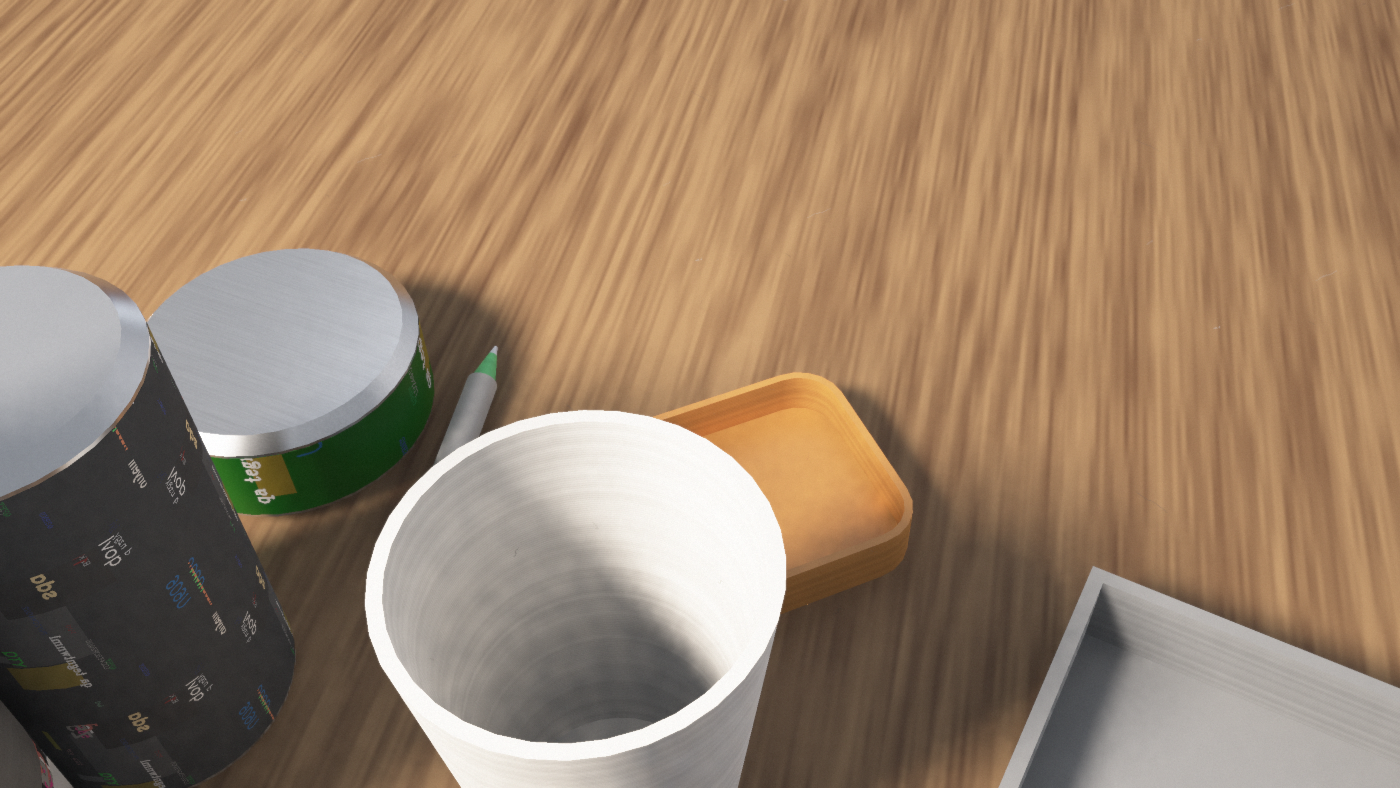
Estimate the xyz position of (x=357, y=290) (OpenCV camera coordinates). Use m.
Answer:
(-0.103, -0.031, 0.389)

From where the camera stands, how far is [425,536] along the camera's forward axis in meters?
0.252

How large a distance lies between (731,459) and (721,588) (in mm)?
34

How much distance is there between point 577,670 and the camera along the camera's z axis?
1.018 ft

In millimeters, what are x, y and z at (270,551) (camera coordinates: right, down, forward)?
(-122, 45, 368)

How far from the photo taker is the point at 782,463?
15.01 inches

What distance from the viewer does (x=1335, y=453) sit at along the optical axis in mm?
382

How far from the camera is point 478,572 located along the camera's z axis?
0.892 feet

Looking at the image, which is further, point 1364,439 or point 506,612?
point 1364,439

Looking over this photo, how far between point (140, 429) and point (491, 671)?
0.091m

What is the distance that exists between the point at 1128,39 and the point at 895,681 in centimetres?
32.2

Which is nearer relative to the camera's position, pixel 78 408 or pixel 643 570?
pixel 78 408

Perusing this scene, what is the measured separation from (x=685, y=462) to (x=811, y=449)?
13.1 centimetres

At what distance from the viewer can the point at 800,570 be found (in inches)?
13.36

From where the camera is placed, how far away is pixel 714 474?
0.834 feet

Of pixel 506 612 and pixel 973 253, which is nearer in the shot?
pixel 506 612

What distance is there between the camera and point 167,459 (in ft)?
0.861
